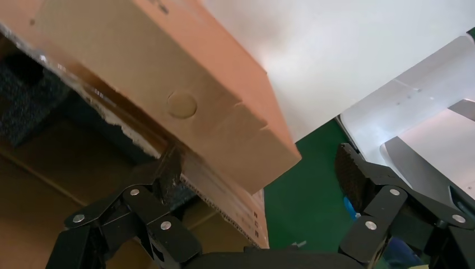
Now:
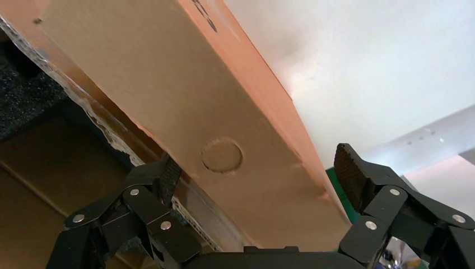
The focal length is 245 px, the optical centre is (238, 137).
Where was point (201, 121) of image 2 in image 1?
[162, 78]
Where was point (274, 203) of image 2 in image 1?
[232, 138]
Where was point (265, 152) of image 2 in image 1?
[214, 95]
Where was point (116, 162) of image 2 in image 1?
[122, 155]
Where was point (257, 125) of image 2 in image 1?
[204, 74]
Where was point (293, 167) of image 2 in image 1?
[239, 104]
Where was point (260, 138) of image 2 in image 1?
[208, 84]
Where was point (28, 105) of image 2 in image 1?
[35, 109]
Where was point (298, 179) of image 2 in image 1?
[245, 114]
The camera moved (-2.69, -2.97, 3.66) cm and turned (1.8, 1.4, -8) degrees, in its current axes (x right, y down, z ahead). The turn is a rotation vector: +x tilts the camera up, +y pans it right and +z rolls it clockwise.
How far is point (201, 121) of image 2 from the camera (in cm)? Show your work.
Same point in image 1: (162, 78)
Lens distortion: small
With the camera's turn undone = (162, 78) rotated by (-1.8, -1.4, 8) degrees = (164, 75)
Disparity in y = 75 − 121 = -46 px
Pixels from centre = 75 − 137 = -62 px
Depth = (focal length × move down − pixels from centre × move ahead) / disparity = (245 × (-2.97) − (-62) × 3.66) / (-46) = (-727.65 − (-226.92)) / (-46) = -500.73 / (-46) = 10.9 cm
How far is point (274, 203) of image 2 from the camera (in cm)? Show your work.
Same point in image 1: (232, 138)
Lens distortion: small
With the camera's turn undone = (232, 138) rotated by (-1.8, -1.4, 8) degrees = (225, 144)
Disparity in y = 144 − 203 = -59 px
Pixels from centre = 144 − 137 = 7 px
Depth = (focal length × move down − pixels from centre × move ahead) / disparity = (245 × (-2.97) − 7 × 3.66) / (-59) = (-727.65 − 25.62) / (-59) = -753.27 / (-59) = 12.8 cm
